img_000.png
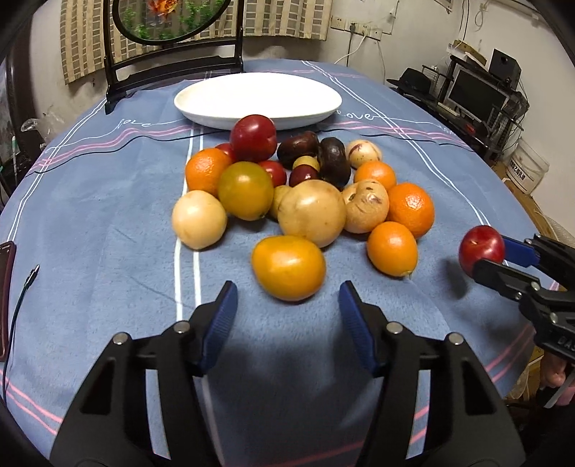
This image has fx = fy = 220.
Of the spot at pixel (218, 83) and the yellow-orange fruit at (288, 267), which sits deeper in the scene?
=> the spot at pixel (218, 83)
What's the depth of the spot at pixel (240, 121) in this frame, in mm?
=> 163 mm
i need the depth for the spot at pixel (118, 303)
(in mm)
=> 108 mm
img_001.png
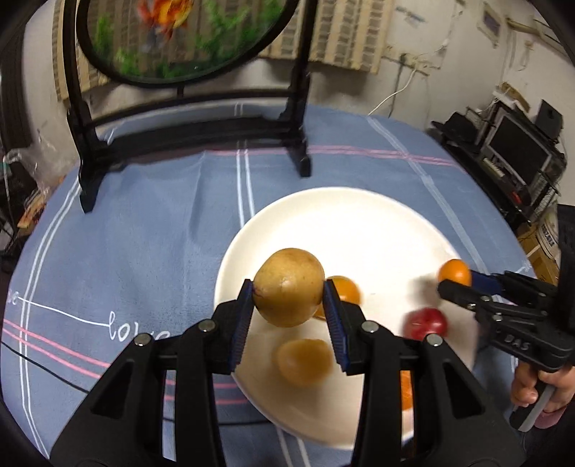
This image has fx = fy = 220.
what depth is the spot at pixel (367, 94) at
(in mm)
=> 868 mm
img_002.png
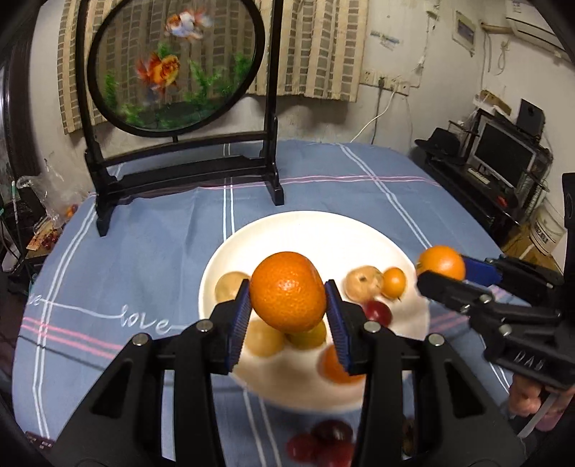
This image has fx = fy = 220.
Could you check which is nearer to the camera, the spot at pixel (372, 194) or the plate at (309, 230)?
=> the plate at (309, 230)
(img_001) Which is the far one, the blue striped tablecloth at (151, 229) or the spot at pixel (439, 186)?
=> the spot at pixel (439, 186)
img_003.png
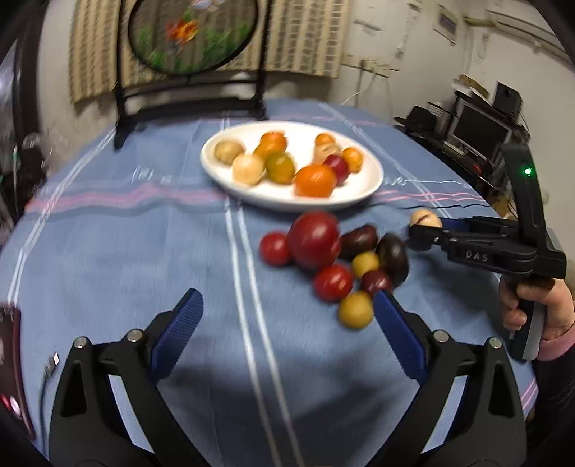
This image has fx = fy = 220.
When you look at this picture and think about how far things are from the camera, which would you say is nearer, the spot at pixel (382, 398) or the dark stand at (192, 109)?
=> the spot at pixel (382, 398)
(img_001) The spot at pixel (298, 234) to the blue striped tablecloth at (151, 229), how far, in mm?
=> 163 mm
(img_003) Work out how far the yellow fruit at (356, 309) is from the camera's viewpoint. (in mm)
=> 144 mm
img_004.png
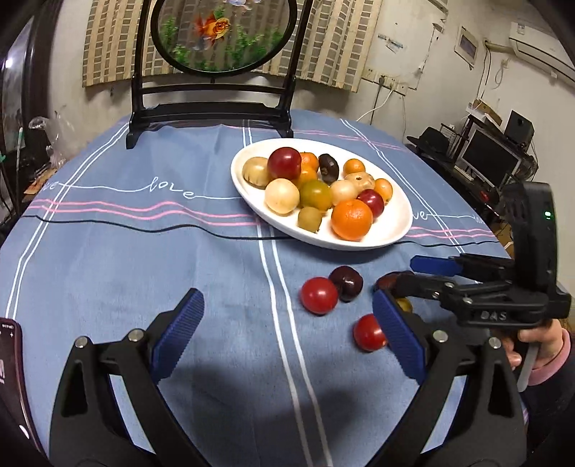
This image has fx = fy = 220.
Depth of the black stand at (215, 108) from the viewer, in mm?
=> 412 mm
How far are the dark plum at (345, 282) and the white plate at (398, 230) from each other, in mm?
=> 114 mm
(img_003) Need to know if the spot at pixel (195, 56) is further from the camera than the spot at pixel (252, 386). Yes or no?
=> yes
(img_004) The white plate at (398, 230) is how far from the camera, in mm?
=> 246 mm
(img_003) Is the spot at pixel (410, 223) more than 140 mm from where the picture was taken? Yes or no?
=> yes
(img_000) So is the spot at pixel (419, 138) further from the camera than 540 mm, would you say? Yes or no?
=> no
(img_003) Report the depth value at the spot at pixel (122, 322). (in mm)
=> 123 mm
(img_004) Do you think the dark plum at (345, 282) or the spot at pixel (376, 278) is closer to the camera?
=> the dark plum at (345, 282)
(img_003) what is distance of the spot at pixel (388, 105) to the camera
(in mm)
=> 1158 mm
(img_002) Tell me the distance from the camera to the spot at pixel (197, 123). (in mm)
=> 316 mm
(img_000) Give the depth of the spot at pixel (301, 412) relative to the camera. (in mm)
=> 81 mm
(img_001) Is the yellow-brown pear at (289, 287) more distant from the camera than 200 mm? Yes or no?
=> no
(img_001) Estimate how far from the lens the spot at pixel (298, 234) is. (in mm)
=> 219 mm
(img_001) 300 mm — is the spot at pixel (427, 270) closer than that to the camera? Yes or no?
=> yes
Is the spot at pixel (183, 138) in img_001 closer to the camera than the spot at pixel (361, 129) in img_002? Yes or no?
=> yes
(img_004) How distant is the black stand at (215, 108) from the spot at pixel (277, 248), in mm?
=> 369 mm
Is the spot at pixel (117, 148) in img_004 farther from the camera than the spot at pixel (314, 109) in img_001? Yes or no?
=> no
